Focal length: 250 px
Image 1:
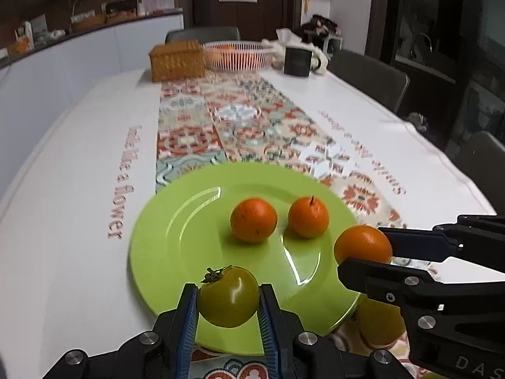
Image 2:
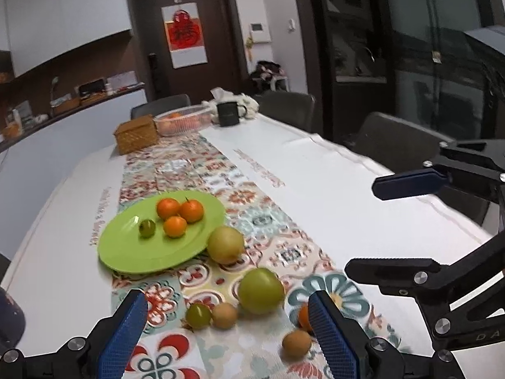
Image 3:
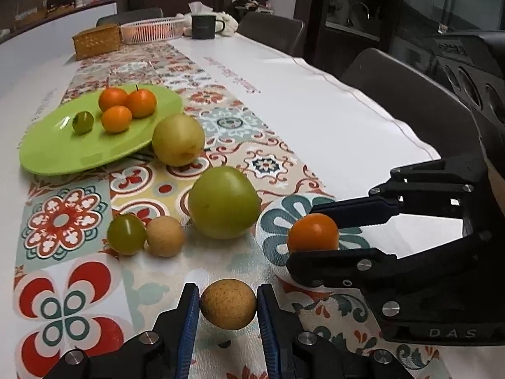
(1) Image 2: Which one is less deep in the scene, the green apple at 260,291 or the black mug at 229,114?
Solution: The green apple.
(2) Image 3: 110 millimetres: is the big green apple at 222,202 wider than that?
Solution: No.
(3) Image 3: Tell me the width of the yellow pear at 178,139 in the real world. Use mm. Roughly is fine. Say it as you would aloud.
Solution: Forty-eight millimetres.
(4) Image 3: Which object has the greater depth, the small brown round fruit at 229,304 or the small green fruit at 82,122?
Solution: The small green fruit.
